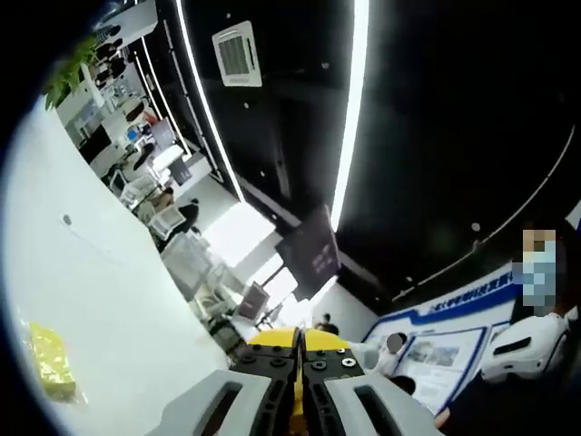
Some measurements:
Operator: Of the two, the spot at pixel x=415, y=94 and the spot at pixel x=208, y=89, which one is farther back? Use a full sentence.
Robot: Ranking the spot at pixel x=415, y=94 and the spot at pixel x=208, y=89 by depth, the farther comes out as the spot at pixel x=208, y=89.
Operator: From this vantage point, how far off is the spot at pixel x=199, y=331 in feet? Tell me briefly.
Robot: The spot at pixel x=199, y=331 sits 2.2 feet from the camera.
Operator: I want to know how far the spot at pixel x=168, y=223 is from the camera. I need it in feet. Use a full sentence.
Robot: Relative to the camera, the spot at pixel x=168, y=223 sits at a depth of 8.3 feet.
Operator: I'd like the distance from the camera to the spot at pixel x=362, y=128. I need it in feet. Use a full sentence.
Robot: Relative to the camera, the spot at pixel x=362, y=128 sits at a depth of 5.6 feet.
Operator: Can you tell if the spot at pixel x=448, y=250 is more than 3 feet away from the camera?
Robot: yes
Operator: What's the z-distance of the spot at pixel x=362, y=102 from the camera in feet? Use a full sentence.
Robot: From the lens, the spot at pixel x=362, y=102 is about 4.1 feet away.
